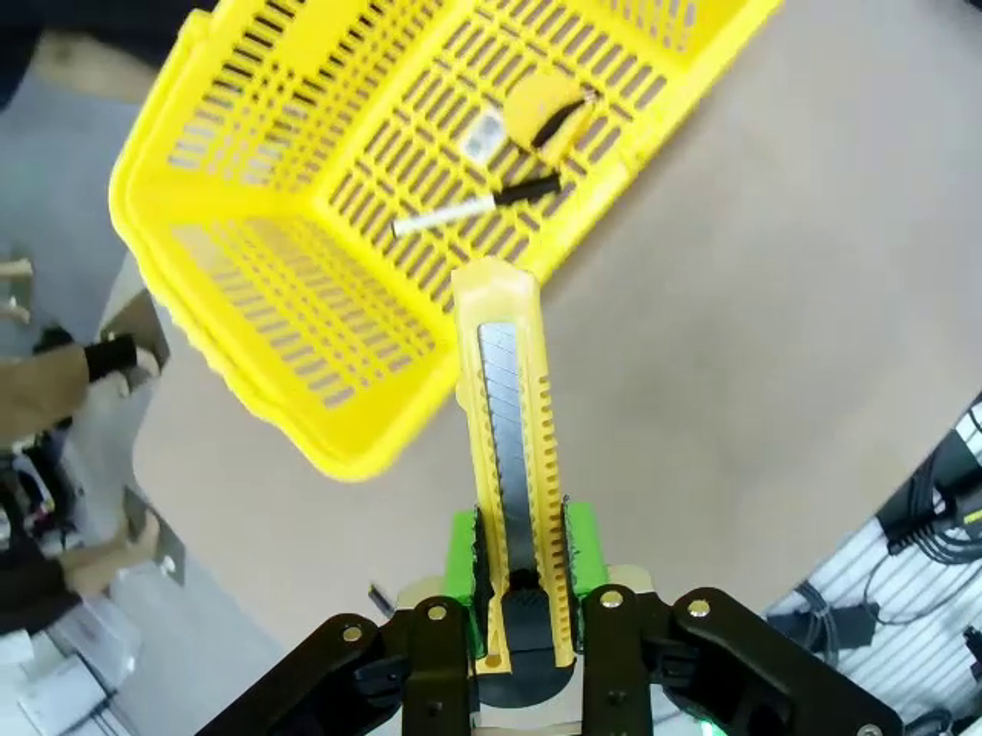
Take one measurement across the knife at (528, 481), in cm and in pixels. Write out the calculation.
Real size ≈ 2.1 cm
Endpoints: (477, 485), (559, 479)
Size in pixels = √((559 − 477)² + (485 − 479)²) = 82 px
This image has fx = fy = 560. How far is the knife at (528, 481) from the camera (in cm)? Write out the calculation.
Distance = focal length × real size / size in pixels = 560 × 2.1 / 82 = 14.3 cm
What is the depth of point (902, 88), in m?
0.302
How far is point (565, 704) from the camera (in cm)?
48.4
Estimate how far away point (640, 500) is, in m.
0.427
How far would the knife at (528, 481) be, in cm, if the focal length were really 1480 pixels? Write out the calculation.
Distance = focal length × real size / size in pixels = 1480 × 2.1 / 82 = 37.9 cm
